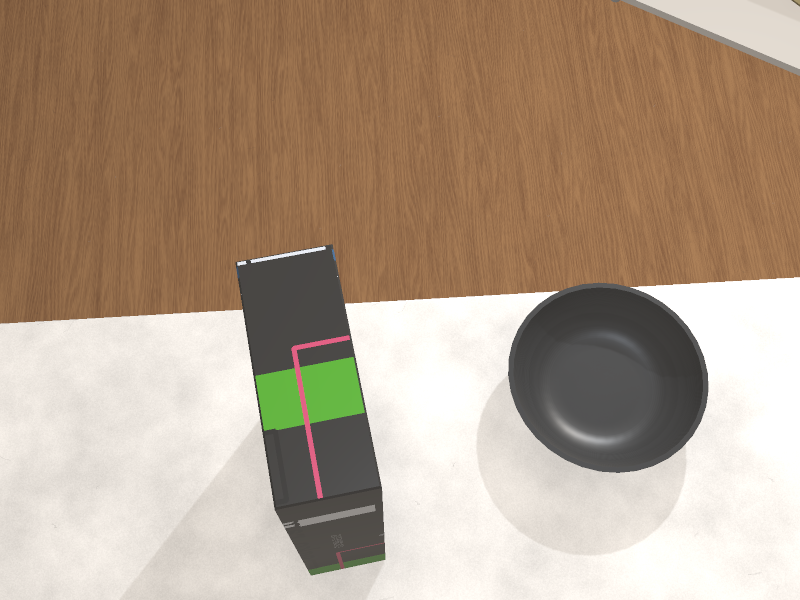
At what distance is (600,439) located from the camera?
557 mm

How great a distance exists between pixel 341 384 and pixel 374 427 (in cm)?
18.1

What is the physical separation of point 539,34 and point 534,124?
18.1cm

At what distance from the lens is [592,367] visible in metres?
0.575

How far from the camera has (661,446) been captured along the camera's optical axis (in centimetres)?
54.3

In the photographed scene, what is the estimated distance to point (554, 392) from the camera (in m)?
0.569

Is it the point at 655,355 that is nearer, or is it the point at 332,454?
the point at 332,454

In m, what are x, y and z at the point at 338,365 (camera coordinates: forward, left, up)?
(0.391, 0.024, -0.026)

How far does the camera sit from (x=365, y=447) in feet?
1.241

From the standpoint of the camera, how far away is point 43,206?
155.8cm

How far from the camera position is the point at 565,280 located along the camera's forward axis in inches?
59.56

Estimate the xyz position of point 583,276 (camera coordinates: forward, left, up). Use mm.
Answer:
(1516, -279, 36)

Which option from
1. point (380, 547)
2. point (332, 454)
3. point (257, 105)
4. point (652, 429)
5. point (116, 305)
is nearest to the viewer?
point (332, 454)

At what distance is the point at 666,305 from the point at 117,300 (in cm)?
109.2

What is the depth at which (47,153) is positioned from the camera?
159.5 centimetres

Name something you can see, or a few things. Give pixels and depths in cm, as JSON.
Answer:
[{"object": "box", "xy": [312, 409], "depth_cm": 38.4}]

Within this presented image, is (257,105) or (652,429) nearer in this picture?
(652,429)

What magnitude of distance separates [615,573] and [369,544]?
14.3 cm
